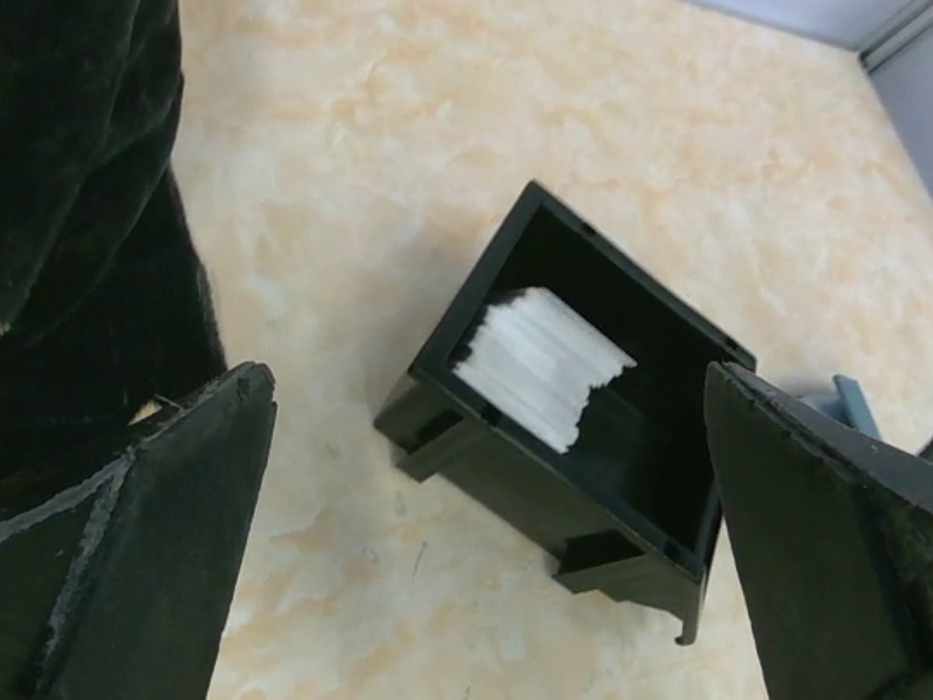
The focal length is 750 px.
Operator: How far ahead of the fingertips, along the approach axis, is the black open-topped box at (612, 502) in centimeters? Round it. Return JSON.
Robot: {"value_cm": 4}
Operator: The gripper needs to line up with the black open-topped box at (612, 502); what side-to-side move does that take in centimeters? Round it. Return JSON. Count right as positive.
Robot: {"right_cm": 5}
